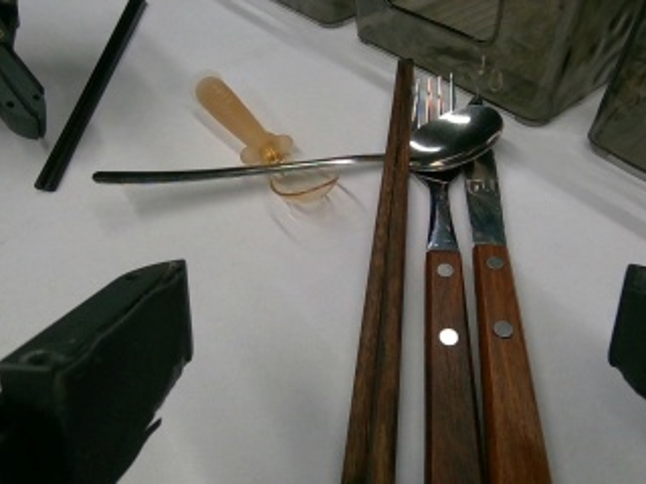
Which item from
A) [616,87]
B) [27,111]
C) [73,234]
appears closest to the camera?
[616,87]

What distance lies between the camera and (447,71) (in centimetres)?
24.1

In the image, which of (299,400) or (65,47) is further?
(65,47)

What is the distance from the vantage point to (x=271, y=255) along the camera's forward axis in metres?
0.181

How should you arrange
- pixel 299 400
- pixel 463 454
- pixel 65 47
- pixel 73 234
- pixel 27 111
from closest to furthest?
pixel 463 454 < pixel 299 400 < pixel 73 234 < pixel 27 111 < pixel 65 47

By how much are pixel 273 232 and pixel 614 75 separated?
0.157 m

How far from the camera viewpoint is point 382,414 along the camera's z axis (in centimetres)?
12.7

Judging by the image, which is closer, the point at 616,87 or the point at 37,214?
the point at 616,87

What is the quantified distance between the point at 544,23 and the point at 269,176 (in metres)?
0.140

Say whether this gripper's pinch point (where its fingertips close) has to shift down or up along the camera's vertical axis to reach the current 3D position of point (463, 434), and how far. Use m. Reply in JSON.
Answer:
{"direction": "down", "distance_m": 0.046}

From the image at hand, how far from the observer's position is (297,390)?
14.2 cm

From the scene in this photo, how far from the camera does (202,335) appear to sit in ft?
0.526

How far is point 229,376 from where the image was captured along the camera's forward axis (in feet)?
0.488

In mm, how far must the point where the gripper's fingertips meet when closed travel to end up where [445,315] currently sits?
42

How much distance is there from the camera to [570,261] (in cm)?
15.9

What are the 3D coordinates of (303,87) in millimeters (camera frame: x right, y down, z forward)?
(-11, -93, 264)

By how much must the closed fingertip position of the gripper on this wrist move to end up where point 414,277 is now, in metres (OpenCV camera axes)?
(0.018, 0.007, 0.052)

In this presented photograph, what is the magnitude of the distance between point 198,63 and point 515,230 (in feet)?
0.777

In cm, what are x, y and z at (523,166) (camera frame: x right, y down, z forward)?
(9.3, -3.5, 19.6)

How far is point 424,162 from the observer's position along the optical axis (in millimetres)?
193

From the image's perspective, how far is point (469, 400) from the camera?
0.403ft

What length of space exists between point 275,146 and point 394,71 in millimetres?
101

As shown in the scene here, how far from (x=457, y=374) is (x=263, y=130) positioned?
0.511 ft

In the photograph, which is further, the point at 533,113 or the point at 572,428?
the point at 533,113

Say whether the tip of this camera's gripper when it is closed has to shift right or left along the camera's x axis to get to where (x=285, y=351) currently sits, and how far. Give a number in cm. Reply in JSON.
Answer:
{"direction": "left", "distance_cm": 3.0}

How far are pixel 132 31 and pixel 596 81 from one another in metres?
0.328

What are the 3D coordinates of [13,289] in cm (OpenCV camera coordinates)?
(-12.6, 1.9, 18.8)
